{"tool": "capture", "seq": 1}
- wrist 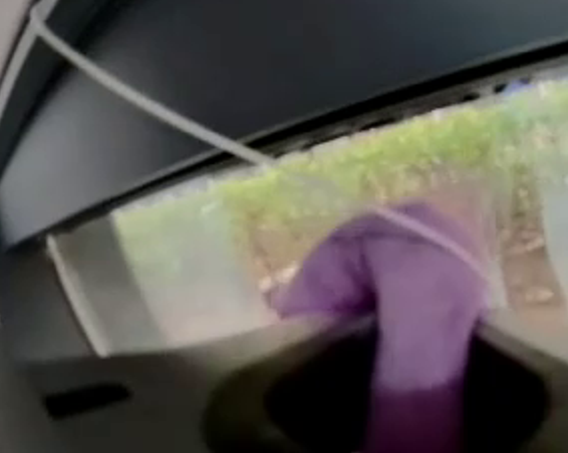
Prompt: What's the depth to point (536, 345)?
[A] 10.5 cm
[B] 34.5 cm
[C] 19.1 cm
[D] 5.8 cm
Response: D

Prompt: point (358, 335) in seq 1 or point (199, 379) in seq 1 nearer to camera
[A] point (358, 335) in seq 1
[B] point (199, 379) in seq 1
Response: B

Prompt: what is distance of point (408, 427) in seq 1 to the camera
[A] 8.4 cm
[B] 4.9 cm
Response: A

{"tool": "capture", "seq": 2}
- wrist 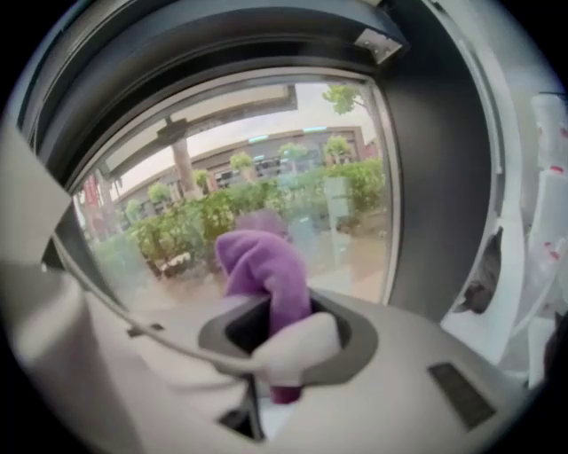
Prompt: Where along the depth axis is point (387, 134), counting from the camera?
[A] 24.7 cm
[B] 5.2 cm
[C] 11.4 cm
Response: C

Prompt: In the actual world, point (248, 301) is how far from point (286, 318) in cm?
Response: 2.8 cm

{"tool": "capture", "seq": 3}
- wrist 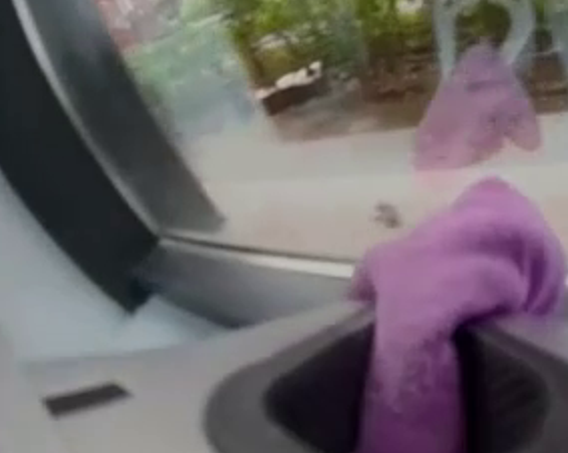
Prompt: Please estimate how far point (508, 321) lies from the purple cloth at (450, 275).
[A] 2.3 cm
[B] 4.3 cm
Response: A

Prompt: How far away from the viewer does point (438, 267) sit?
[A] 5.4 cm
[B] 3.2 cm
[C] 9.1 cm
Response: C

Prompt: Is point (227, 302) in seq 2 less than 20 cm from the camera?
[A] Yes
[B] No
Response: A

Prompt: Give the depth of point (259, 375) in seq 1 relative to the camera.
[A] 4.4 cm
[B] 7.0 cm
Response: B

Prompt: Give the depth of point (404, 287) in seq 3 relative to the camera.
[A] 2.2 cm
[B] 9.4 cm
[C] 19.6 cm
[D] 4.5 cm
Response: B

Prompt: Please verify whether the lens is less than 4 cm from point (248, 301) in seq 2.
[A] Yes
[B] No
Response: B

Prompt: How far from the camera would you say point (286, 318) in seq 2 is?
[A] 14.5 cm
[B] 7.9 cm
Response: B

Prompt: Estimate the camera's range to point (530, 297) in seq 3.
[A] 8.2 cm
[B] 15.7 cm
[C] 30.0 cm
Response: A

